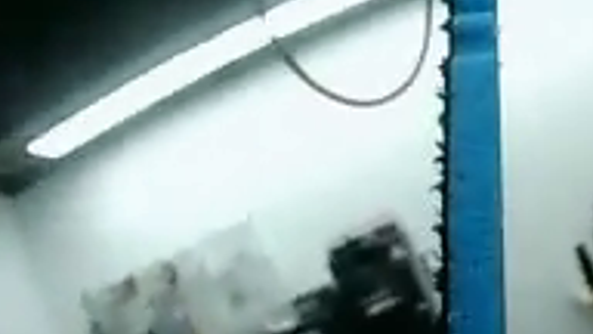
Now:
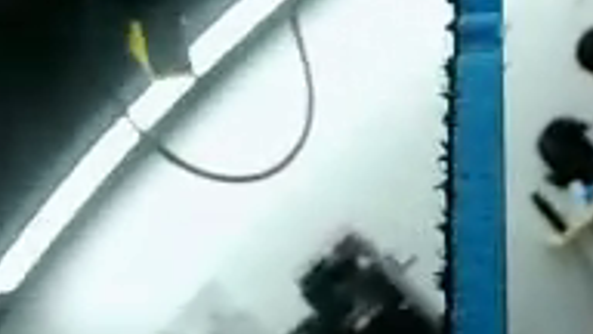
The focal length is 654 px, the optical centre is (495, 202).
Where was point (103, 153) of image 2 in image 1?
[187, 63]
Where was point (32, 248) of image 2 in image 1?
[94, 124]
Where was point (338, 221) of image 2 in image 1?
[385, 207]
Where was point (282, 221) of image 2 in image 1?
[335, 189]
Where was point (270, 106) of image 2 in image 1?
[359, 76]
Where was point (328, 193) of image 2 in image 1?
[386, 177]
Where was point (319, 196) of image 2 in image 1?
[377, 176]
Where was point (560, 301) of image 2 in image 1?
out of view
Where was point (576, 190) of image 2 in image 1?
out of view
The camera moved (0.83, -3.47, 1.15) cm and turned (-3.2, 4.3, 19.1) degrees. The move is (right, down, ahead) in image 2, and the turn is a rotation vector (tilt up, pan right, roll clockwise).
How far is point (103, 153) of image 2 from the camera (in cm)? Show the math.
Same point in image 1: (187, 63)
Lens distortion: too large to triangulate
Estimated depth ≈ 265.9 cm
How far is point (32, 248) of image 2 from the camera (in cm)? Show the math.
Same point in image 1: (94, 124)
Lens distortion: too large to triangulate
Estimated depth ≈ 269.0 cm
